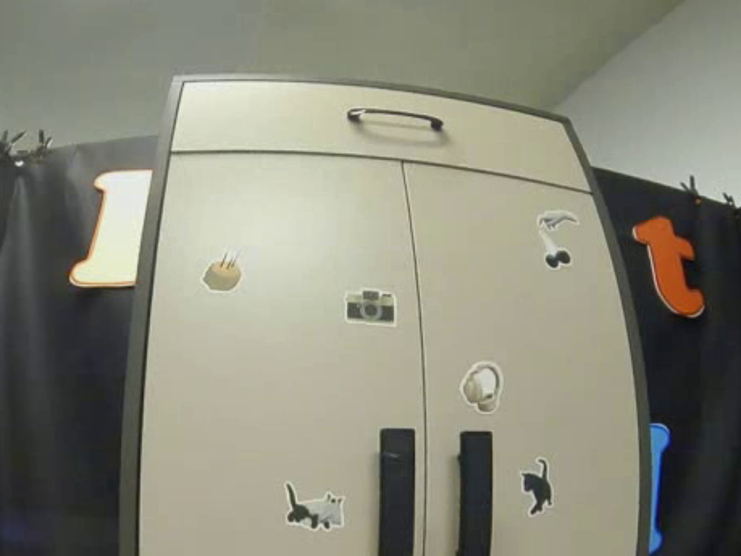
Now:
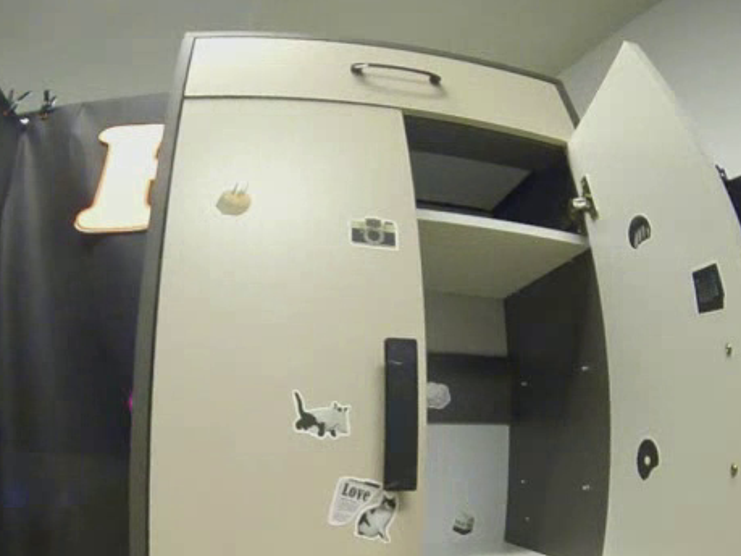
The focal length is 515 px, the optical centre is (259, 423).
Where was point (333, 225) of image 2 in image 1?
[328, 299]
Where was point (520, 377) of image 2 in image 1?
hidden
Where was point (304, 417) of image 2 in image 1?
[296, 510]
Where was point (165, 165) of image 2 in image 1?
[152, 228]
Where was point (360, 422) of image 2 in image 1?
[355, 512]
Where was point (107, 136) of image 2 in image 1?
[102, 182]
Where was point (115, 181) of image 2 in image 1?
[110, 231]
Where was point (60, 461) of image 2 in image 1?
[58, 517]
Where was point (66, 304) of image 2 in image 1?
[63, 360]
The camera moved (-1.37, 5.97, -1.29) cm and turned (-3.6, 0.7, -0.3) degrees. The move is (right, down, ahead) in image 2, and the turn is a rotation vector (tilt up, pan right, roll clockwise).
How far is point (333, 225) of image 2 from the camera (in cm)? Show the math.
Match in image 1: (328, 299)
Lens distortion: too large to triangulate
Depth by eye ≈ 47.0 cm
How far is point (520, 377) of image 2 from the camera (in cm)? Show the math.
Match in image 1: hidden, so can't triangulate
Depth by eye ≈ 72.8 cm
